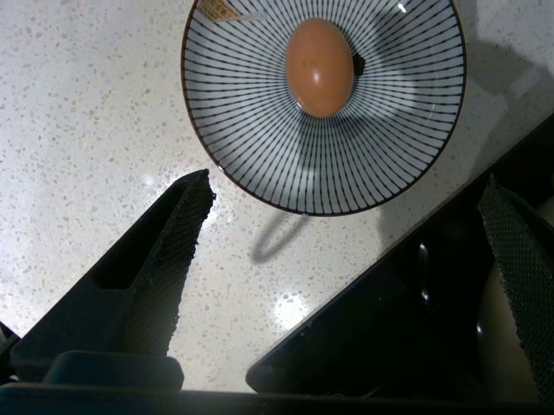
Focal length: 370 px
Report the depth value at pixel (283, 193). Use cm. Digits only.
25.5
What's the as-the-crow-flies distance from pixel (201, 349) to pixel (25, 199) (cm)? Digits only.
17.1
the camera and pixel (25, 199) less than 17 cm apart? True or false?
false
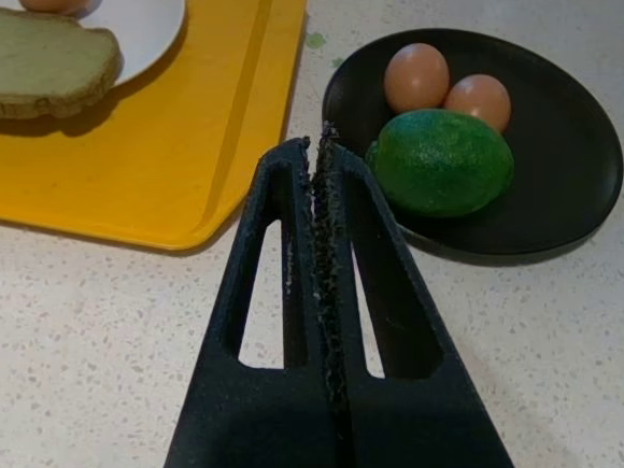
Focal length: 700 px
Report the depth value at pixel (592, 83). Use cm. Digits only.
53.9
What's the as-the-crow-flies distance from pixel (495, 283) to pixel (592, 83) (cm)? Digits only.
20.4
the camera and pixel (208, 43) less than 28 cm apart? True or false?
false
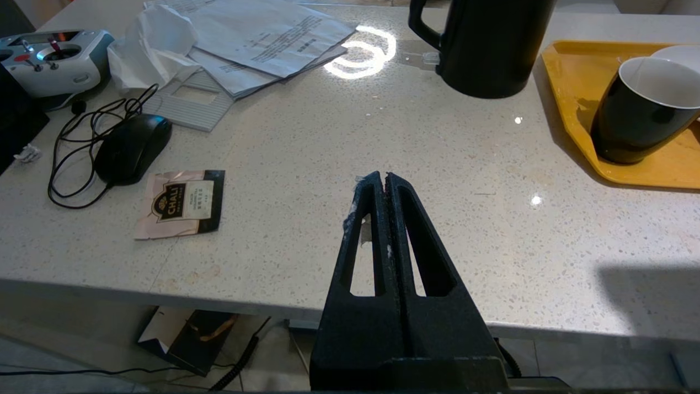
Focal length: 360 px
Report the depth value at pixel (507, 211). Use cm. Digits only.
40.3
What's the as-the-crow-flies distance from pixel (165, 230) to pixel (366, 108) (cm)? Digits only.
30.7
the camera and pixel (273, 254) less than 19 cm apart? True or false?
false
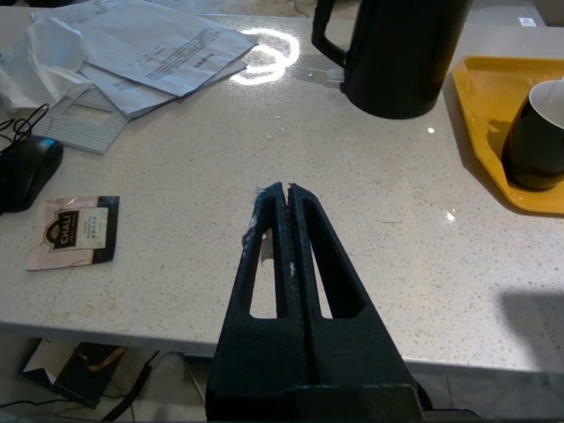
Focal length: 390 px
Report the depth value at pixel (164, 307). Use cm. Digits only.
37.2
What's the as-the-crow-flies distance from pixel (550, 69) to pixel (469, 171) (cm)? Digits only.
27.6
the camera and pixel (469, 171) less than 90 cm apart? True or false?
true
